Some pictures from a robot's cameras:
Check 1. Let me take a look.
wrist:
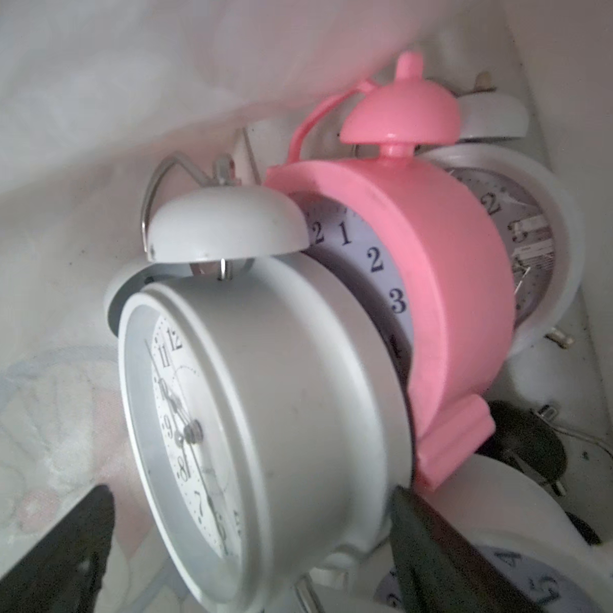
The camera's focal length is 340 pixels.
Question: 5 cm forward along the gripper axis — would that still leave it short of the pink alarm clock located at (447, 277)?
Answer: no

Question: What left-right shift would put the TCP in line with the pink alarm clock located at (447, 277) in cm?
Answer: right by 4.8 cm

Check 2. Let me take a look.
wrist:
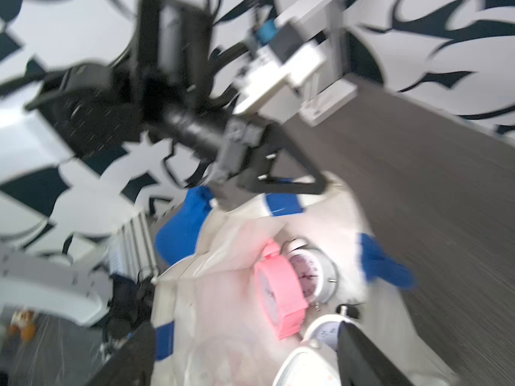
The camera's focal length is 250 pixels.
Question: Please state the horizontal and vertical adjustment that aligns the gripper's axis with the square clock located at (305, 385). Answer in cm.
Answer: right by 5.1 cm, down by 20.1 cm

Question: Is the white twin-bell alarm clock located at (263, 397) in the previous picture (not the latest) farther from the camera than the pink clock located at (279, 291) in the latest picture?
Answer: no

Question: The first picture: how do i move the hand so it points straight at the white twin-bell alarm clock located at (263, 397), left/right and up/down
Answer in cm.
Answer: left by 0.0 cm, up by 3.3 cm

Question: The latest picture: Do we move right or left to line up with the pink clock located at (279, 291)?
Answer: right

